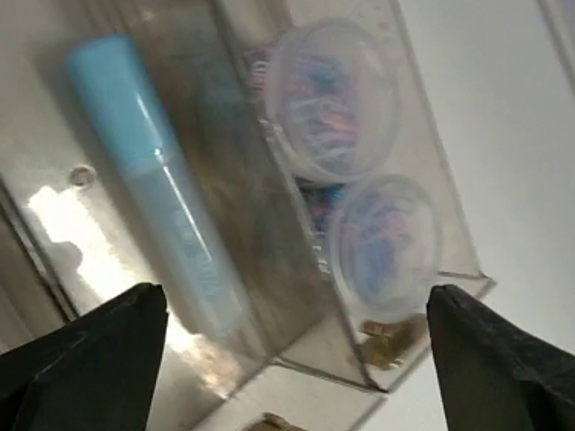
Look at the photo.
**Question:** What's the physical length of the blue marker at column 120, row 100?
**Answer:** 12.2 cm

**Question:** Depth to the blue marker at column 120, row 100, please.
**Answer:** 20.4 cm

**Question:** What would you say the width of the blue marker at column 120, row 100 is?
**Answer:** 2.2 cm

